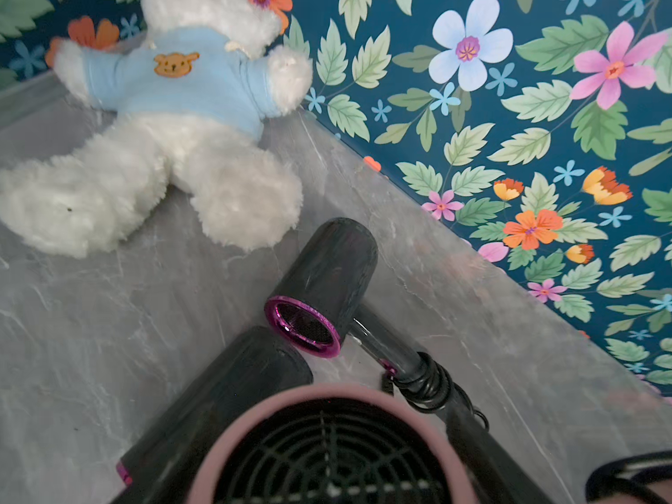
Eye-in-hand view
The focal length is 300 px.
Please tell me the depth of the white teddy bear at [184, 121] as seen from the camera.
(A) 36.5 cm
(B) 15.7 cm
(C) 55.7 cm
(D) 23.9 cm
D
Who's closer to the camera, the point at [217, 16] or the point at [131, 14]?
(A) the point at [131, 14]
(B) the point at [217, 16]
B
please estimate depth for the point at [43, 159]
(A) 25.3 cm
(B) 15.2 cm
A
